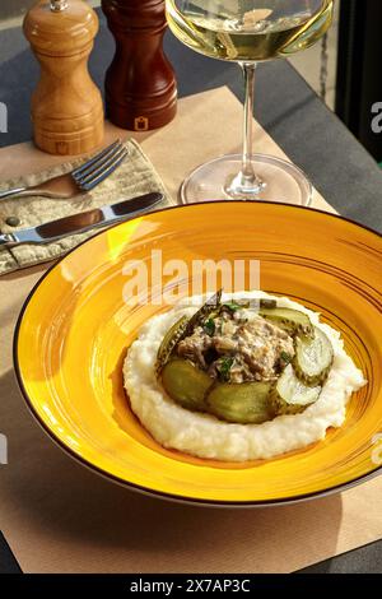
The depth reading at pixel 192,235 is 112.8 cm.
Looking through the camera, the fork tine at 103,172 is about 122.5 cm away.
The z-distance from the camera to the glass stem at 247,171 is 123.1 cm.
